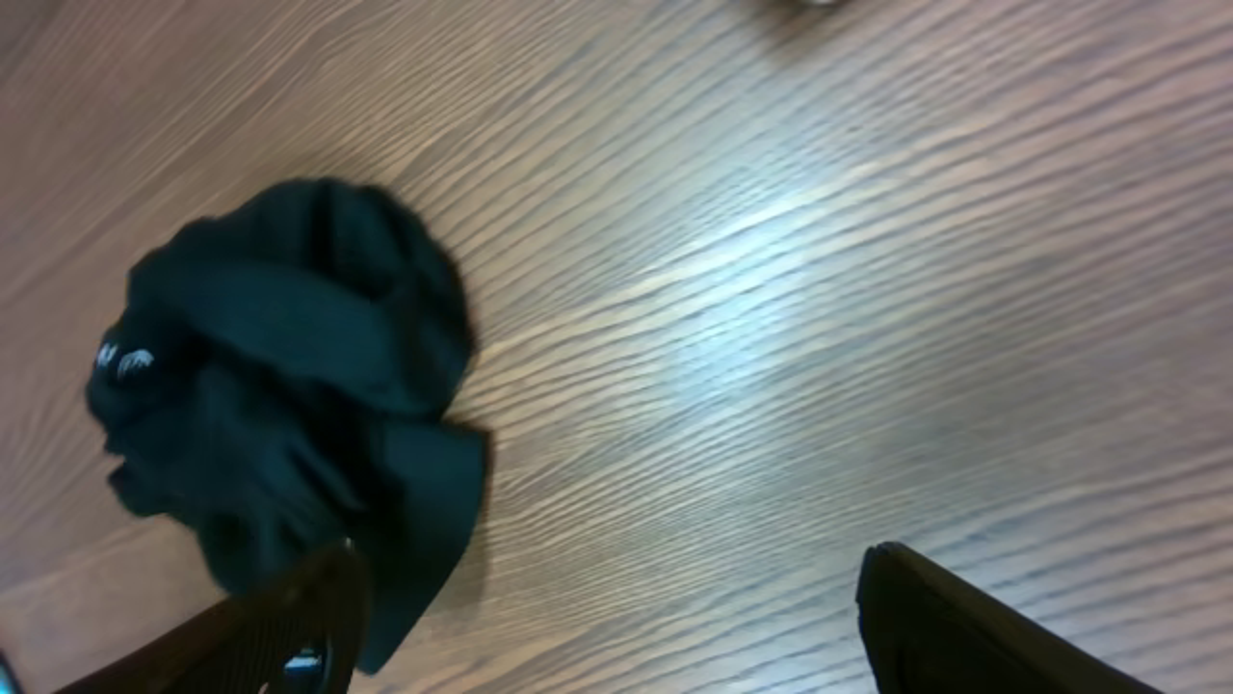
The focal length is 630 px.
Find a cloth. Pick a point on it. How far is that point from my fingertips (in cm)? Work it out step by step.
Where the fingertips would meet: at (609, 573), depth ≈ 9.5 cm
Cloth: at (289, 346), depth ≈ 30.4 cm
Forward = object depth - fingertip depth = 30.4 - 9.5 = 20.9 cm
Right of the fingertips ≈ -15.7 cm
Down from the fingertips ≈ -3.4 cm
Total distance = √(forward² + right² + down²) = √(20.9² + (-15.7)² + (-3.4)²) = 26.4 cm
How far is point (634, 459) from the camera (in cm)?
32.7
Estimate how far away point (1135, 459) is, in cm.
25.4
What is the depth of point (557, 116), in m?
0.329
